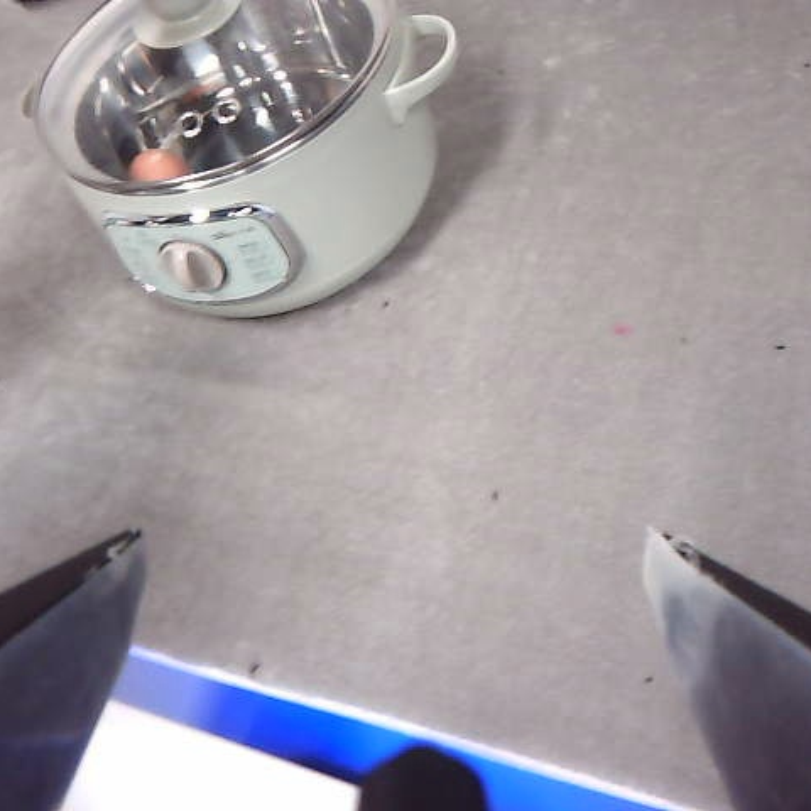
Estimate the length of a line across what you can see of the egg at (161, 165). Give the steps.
Physical span ≈ 3.6 cm
Endpoints: (132, 165), (185, 165)
Span in pixels = 185 − 132 = 53 px
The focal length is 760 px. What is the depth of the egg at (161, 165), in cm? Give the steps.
Depth = focal length × physical span ÷ span in pixels = 760 × 3.6 ÷ 53 = 51.6 cm
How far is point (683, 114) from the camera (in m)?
0.549
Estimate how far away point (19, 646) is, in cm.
7.8
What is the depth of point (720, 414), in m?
0.429
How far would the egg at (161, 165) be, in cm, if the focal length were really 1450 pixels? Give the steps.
Depth = focal length × physical span ÷ span in pixels = 1450 × 3.6 ÷ 53 = 98.5 cm
